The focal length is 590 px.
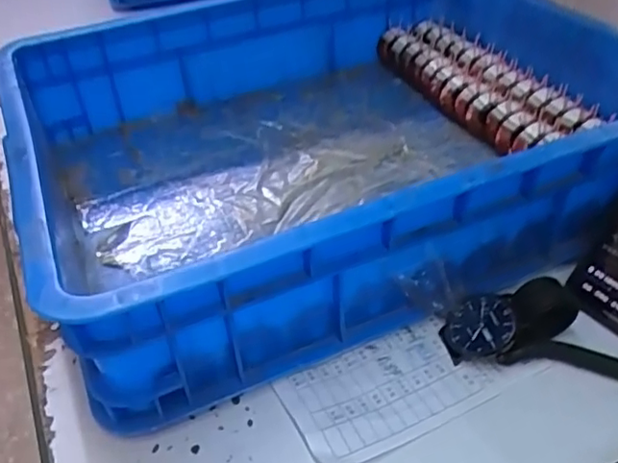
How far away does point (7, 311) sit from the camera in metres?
1.43

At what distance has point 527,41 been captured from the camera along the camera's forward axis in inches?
19.45

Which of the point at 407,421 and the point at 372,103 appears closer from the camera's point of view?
the point at 407,421

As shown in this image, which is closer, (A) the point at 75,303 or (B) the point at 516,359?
(A) the point at 75,303

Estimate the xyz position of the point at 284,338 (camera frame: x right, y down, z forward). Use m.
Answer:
(-0.014, 0.058, 0.318)

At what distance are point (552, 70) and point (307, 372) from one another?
317 millimetres

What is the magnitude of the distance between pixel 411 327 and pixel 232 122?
26.8 cm

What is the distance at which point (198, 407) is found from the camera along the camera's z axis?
0.31 metres

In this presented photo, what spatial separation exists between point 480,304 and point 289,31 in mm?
314

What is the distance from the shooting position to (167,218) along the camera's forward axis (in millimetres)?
435

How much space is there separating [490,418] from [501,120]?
249mm

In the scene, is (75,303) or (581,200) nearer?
(75,303)

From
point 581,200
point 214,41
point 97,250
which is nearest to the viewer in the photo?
point 581,200

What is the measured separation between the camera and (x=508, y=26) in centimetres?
51.3

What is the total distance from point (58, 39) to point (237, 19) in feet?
0.49

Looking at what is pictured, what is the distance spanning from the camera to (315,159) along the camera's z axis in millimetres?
475

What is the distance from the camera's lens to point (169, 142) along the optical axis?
0.51 m

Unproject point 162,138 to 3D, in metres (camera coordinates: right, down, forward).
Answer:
(-0.128, -0.081, 0.523)

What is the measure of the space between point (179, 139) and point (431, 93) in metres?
0.23

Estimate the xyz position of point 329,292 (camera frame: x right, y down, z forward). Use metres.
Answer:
(0.010, 0.032, 0.306)

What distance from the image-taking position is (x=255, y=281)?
27.7cm

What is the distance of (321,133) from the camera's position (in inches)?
20.07

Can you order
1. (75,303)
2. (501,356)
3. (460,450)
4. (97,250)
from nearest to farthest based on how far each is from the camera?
1. (75,303)
2. (460,450)
3. (501,356)
4. (97,250)
